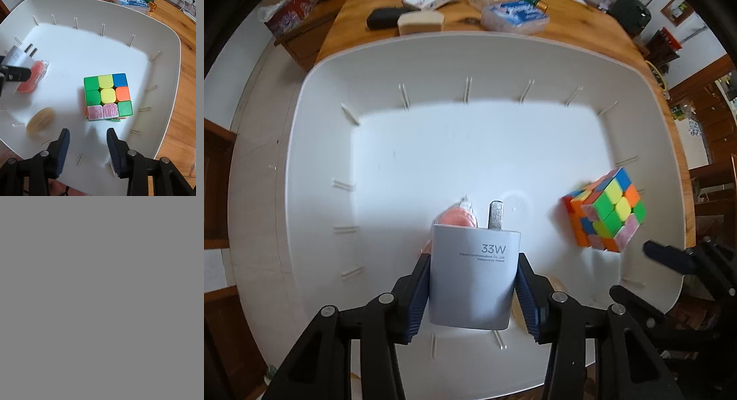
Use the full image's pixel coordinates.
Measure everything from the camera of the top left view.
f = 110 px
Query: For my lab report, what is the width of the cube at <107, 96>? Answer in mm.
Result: 17
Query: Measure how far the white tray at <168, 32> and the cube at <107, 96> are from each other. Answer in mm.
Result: 140
